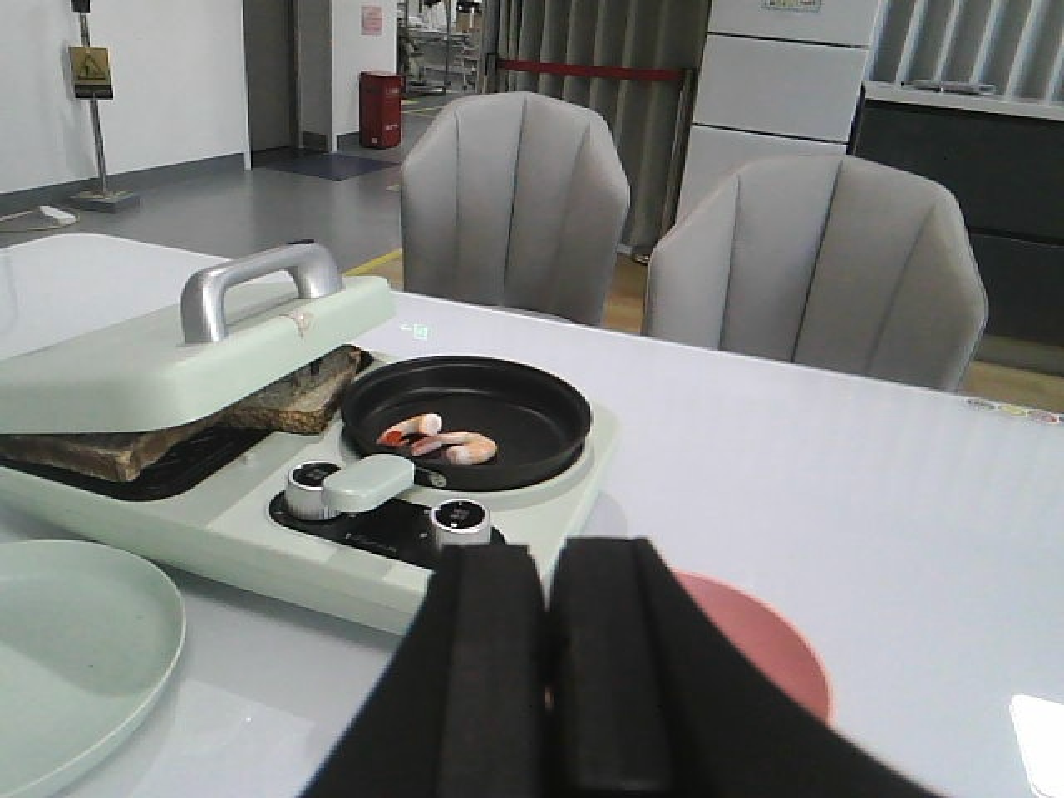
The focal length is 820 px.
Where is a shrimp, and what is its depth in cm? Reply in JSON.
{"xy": [467, 448], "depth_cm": 51.4}
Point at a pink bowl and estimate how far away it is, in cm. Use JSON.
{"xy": [748, 622], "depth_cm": 41.6}
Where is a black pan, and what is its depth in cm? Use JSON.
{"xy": [534, 414], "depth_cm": 58.8}
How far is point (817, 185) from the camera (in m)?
1.29
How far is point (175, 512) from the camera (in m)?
0.44
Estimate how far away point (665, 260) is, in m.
1.26
